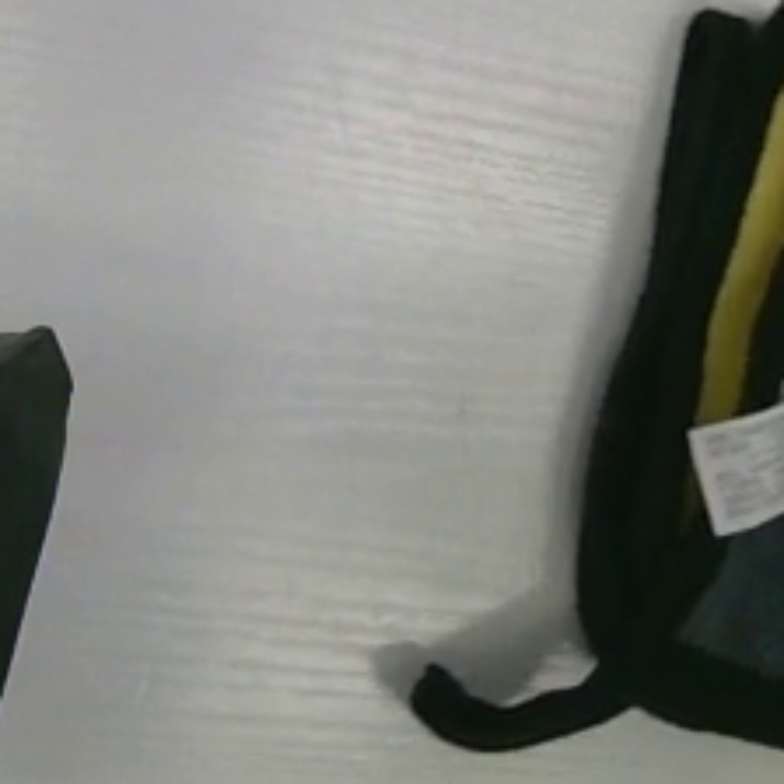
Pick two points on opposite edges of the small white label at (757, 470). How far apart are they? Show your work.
Actual span ≈ 2.2 cm
Opposite edges: (741, 418), (772, 518)
Apparent span = √((772 − 741)² + (518 − 418)²) = 105 px
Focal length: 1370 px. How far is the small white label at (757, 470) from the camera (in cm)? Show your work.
Depth = focal length × actual span ÷ apparent span = 1370 × 2.2 ÷ 105 = 28.7 cm
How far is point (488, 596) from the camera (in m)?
0.265
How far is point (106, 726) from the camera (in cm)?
23.7
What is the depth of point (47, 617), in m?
0.233
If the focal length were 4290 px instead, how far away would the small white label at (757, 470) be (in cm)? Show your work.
Depth = focal length × actual span ÷ apparent span = 4290 × 2.2 ÷ 105 = 89.9 cm
